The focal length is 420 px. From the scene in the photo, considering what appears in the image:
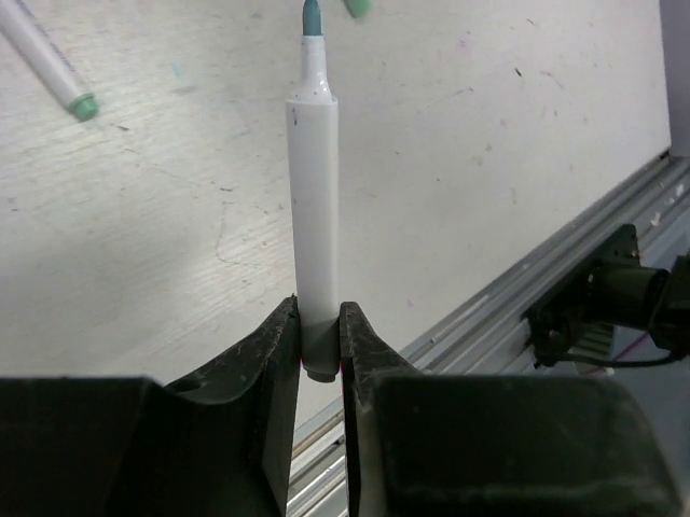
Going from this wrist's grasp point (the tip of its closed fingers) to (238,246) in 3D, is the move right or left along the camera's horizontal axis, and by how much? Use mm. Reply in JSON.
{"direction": "left", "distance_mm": 50}

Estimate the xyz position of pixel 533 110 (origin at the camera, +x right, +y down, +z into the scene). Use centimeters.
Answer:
(17.2, -13.3, 36.8)

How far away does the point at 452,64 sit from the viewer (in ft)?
1.020

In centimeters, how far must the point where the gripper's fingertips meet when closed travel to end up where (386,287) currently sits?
15.5

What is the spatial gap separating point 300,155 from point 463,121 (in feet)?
0.838

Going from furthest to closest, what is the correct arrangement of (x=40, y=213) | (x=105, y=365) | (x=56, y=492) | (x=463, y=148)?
(x=463, y=148) → (x=105, y=365) → (x=40, y=213) → (x=56, y=492)

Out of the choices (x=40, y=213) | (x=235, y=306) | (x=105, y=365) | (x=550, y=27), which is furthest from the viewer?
(x=550, y=27)

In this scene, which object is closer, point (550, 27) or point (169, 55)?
point (169, 55)

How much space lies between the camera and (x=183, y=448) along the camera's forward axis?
0.041 metres

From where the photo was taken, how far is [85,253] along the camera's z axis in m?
0.198

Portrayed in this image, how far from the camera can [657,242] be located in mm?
530

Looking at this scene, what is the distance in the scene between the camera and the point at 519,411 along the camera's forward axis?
3.3 cm

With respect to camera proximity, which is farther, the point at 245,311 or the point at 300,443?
the point at 300,443

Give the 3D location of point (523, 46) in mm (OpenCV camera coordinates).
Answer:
(156, -181, 351)

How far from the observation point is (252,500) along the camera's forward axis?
0.070 meters

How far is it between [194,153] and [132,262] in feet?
0.210

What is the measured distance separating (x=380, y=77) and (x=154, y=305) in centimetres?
19.8

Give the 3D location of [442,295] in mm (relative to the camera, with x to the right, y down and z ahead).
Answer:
(82, 26, 330)

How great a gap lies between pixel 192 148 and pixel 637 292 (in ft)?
1.327

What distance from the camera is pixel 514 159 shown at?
361mm

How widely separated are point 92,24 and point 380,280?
0.213 meters

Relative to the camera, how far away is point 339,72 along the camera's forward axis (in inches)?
10.26

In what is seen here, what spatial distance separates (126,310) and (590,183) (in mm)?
439

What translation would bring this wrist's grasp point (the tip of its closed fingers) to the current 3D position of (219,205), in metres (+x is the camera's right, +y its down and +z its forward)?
(-0.058, -0.048, 0.080)

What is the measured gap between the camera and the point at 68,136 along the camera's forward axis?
0.620 feet

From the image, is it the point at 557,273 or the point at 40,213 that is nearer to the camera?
the point at 40,213

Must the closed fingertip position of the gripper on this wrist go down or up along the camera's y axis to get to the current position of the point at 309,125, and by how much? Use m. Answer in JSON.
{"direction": "up", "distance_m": 0.050}
